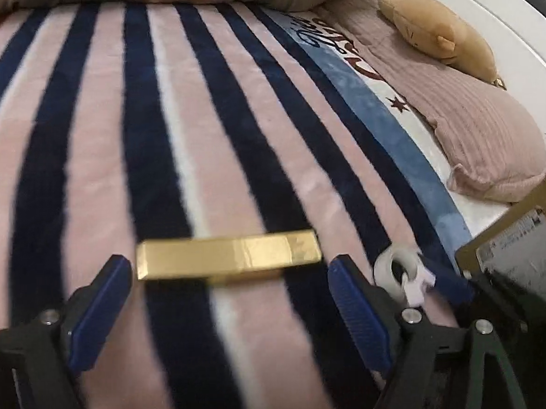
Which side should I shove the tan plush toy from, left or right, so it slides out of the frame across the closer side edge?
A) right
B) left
B) left
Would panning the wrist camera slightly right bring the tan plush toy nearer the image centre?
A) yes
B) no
A) yes
